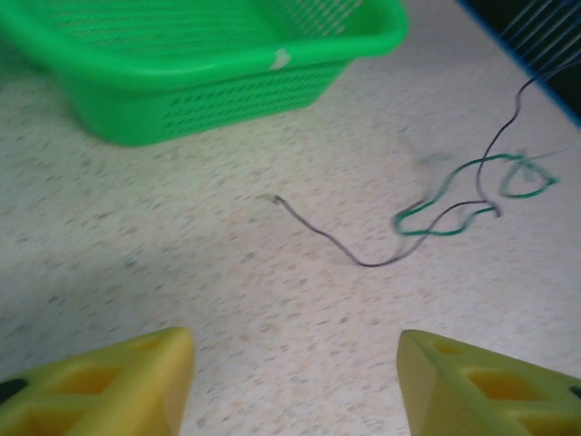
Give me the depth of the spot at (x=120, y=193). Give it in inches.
Approx. 8.5 inches
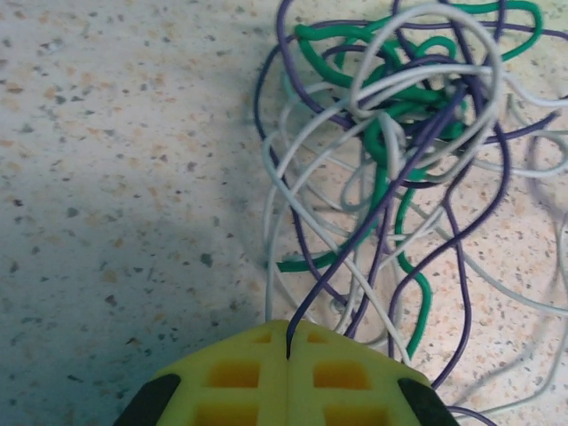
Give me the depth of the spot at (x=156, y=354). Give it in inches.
Approx. 3.7 inches
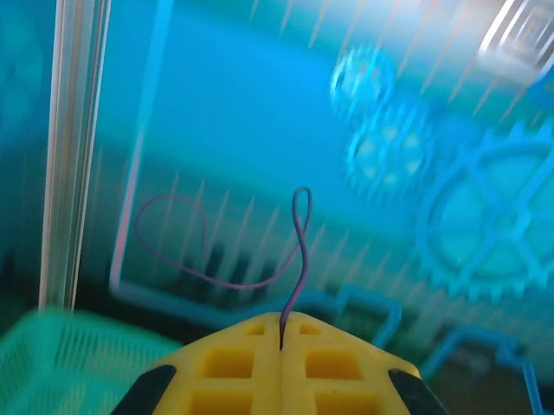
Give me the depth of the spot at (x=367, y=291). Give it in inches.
Approx. 21.8 inches
